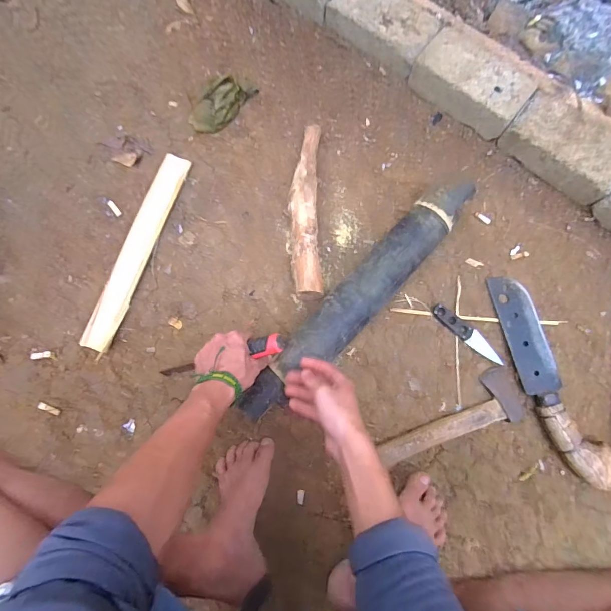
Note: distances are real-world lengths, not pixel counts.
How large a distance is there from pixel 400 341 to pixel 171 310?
424mm

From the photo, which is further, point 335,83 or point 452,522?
point 335,83

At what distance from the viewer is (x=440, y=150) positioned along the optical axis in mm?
757

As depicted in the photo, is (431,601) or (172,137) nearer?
(431,601)

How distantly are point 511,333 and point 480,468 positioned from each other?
0.24 m

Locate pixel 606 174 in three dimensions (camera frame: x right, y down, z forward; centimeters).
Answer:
(53.0, -23.1, 67.5)

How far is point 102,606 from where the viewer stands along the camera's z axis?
0.26 m

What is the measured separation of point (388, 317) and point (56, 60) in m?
0.87

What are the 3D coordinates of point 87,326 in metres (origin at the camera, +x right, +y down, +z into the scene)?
(-0.391, 0.038, 0.688)

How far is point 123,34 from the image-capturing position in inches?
32.23

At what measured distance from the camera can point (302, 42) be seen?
80.3 centimetres

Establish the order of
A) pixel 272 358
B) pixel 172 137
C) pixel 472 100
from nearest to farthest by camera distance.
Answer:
pixel 272 358 < pixel 472 100 < pixel 172 137

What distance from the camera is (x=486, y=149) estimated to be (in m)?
0.75

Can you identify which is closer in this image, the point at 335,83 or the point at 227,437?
the point at 227,437

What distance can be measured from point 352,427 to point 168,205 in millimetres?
545

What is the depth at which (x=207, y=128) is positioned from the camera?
78.0 centimetres

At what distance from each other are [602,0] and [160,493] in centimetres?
111.1

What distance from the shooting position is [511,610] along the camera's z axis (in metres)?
0.36

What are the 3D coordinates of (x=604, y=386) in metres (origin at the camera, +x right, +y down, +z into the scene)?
(0.519, 0.141, 0.667)

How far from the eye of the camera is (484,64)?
71.1 cm

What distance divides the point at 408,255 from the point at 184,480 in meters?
0.47

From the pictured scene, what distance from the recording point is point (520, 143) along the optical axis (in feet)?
2.31

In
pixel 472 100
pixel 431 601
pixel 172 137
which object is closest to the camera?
pixel 431 601
